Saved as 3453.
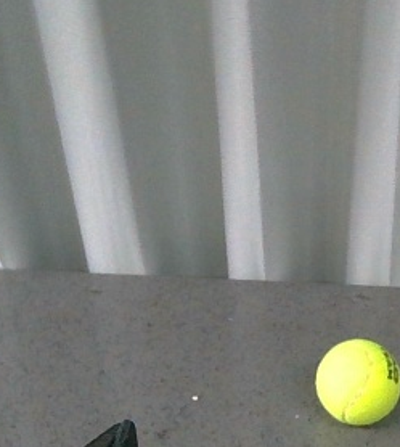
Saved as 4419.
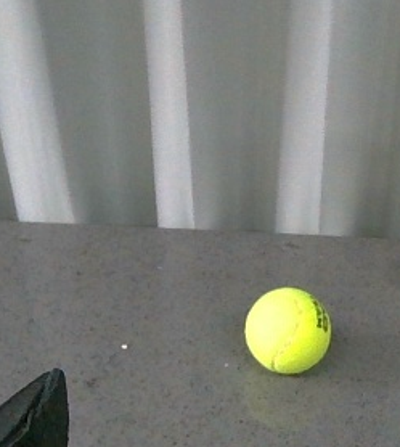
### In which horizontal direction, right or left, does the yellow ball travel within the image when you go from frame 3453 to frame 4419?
left

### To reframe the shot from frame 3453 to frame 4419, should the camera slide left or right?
right

